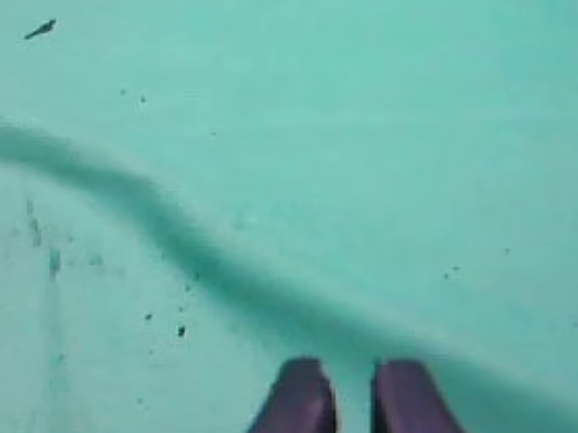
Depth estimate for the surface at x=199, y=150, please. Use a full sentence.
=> The surface at x=199, y=150 is at a depth of 39.3 centimeters.
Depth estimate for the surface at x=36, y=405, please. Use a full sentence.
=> The surface at x=36, y=405 is at a depth of 31.0 centimeters.
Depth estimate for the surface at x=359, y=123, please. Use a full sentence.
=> The surface at x=359, y=123 is at a depth of 39.8 centimeters.
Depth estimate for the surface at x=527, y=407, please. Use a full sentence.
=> The surface at x=527, y=407 is at a depth of 29.0 centimeters.
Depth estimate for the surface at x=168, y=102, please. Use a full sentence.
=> The surface at x=168, y=102 is at a depth of 41.9 centimeters.
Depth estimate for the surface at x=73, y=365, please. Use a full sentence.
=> The surface at x=73, y=365 is at a depth of 32.0 centimeters.
